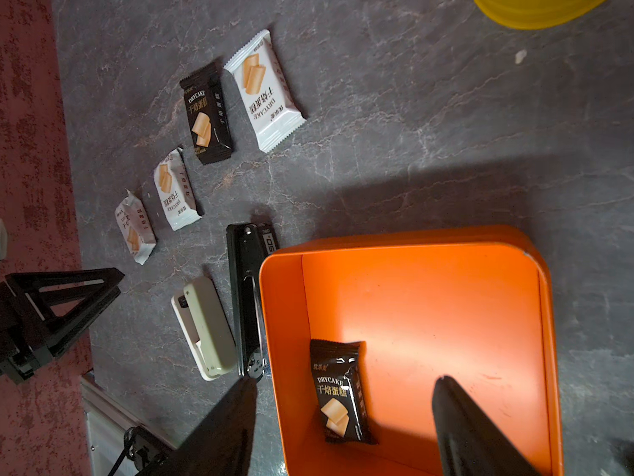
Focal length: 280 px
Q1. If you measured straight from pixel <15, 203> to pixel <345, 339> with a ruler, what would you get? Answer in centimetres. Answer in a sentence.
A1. distance from pixel <15, 203> to pixel <345, 339> is roughly 61.3 centimetres

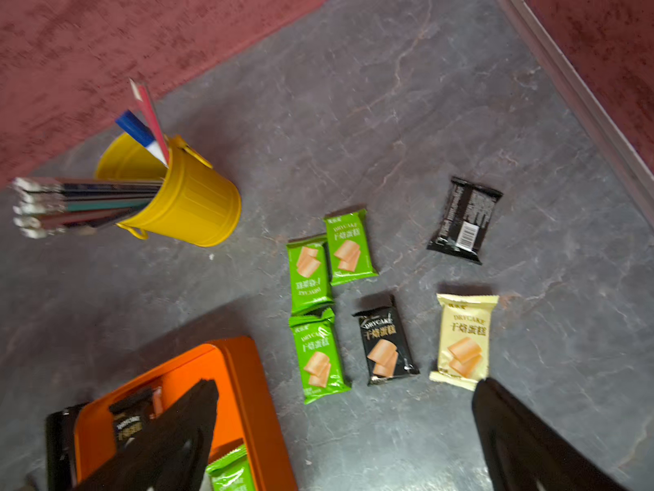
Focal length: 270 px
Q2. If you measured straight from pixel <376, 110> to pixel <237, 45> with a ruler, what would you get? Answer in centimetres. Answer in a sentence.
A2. distance from pixel <376, 110> to pixel <237, 45> is roughly 26.4 centimetres

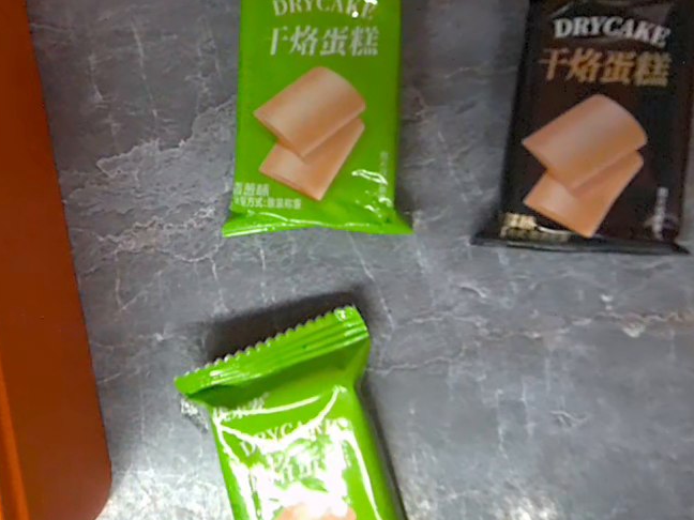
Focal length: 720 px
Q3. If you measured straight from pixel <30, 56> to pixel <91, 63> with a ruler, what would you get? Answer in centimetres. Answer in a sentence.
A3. distance from pixel <30, 56> to pixel <91, 63> is roughly 1.8 centimetres

